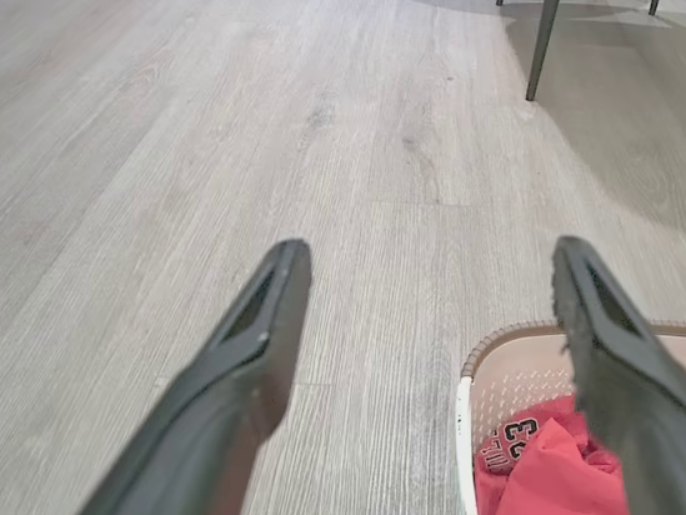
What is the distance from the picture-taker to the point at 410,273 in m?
0.77

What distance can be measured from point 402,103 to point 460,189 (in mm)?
262

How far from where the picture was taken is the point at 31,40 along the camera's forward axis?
1.28 m

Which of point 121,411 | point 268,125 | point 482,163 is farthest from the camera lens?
point 268,125

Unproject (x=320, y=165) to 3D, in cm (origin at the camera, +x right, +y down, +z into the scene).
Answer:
(-3.4, -14.2, 94.3)

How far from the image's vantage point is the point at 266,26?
1.32 m

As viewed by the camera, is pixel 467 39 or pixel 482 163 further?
pixel 467 39

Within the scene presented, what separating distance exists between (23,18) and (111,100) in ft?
1.50

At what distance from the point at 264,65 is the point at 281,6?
28.7cm

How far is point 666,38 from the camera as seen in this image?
1248 mm

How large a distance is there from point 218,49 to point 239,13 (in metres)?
0.19

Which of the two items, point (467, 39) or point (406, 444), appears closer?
point (406, 444)

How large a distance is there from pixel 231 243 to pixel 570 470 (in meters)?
0.51

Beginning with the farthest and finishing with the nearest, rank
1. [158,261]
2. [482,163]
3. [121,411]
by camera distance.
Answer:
1. [482,163]
2. [158,261]
3. [121,411]

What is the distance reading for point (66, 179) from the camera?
94.5 cm

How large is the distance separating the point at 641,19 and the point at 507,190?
2.658 feet

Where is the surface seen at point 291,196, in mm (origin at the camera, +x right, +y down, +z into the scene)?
(-72, -88, 892)

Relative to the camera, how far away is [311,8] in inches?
54.59

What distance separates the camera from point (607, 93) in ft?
3.53

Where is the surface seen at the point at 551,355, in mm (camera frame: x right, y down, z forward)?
(181, 86, 525)

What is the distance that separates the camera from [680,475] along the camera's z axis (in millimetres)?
61

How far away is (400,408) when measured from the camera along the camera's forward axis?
637 mm

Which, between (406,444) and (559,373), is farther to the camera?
(406,444)
